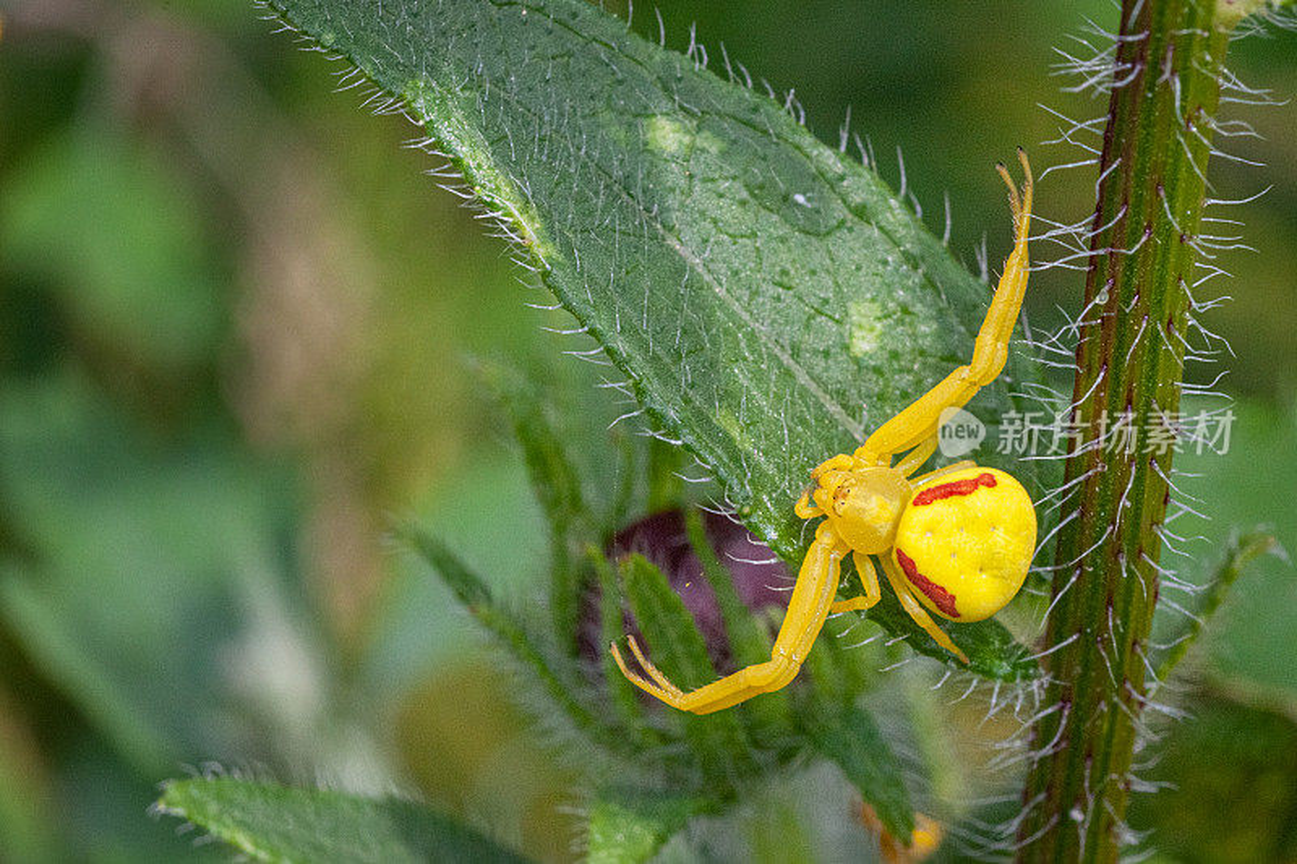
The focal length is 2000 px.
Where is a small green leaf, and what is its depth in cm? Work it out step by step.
Pixel: (550, 495)
Opposite edges: (517, 375), (576, 647)
Size in pixels = sqrt((576 - 517)^2 + (647 - 375)^2) = 278 px
Real size: about 1.0 cm
Depth = focal length * real size / size in pixels = 2000 * 1.0 / 278 = 7.2 cm
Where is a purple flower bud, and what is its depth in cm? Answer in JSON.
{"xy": [689, 576], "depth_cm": 7.5}
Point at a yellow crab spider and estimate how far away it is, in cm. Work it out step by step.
Pixel: (903, 517)
Opposite edges: (709, 712), (1030, 167)
Size in pixels = sqrt((1030 - 709)^2 + (712 - 167)^2) = 633 px
Real size: about 2.2 cm
Depth = focal length * real size / size in pixels = 2000 * 2.2 / 633 = 7.0 cm
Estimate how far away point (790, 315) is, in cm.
6.5
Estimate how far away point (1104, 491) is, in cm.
6.1
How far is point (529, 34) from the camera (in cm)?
6.3
